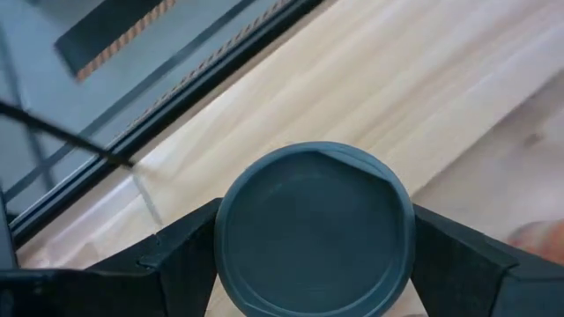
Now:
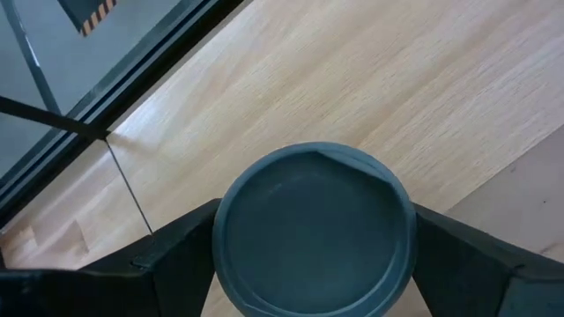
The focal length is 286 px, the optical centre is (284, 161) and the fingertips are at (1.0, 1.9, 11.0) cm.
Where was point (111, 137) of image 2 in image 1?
[135, 168]
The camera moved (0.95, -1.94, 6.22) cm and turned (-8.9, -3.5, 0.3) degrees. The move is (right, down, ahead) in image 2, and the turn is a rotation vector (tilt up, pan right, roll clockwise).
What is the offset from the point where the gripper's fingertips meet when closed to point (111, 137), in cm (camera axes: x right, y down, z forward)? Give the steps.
In image 1: (135, 168)
Lens distortion: small
Without the rotation = (135, 168) rotated by (8.9, 3.5, -0.3) degrees = (155, 125)
Shift in x = 155 - 111 = 44 px
Pixels from centre = 155 - 284 = -129 px
Depth = (focal length × move right - pixels from centre × move ahead) / shift = (286 × 0.95 - (-129) × 6.22) / 44 = (271.7 - (-802.38)) / 44 = 1074.08 / 44 = 24.4 cm
Right of the camera = (x - centre x) × depth / focal length = (111 - 284) × 24.4 / 286 = -14.8 cm
Down from the camera = (y - centre y) × depth / focal length = (137 - 161) × 24.4 / 286 = -2.0 cm
From the fingertips = (right, down, depth) - fingertips = (-14.8, -2.0, 24.4) - (1.0, 1.9, 11.0) = (-15.8, -3.9, 13.4) cm
If I closed now, would that point be between the fingertips? no
